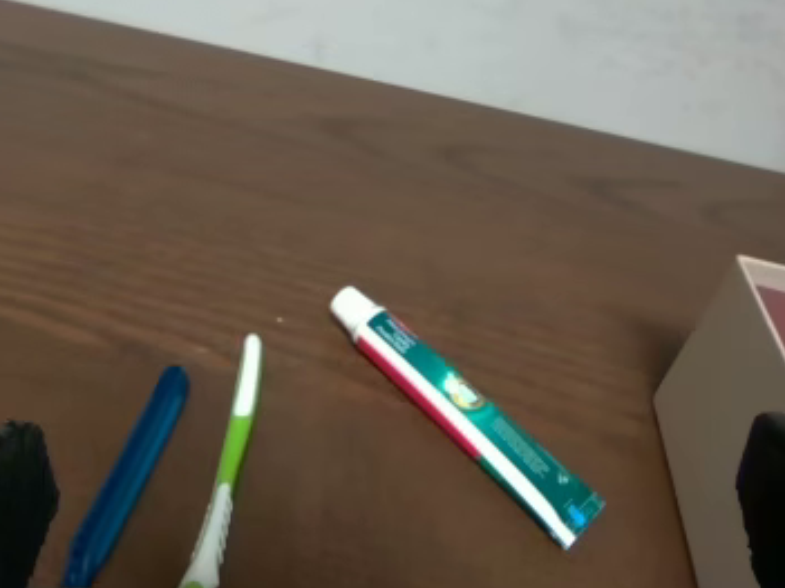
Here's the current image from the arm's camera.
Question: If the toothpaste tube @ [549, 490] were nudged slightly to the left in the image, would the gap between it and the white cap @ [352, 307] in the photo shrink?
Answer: yes

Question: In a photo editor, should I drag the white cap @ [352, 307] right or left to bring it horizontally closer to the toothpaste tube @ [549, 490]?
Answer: right

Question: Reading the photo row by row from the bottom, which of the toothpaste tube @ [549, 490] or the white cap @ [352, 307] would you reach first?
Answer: the toothpaste tube

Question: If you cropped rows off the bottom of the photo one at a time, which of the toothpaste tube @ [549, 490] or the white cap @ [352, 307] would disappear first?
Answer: the toothpaste tube

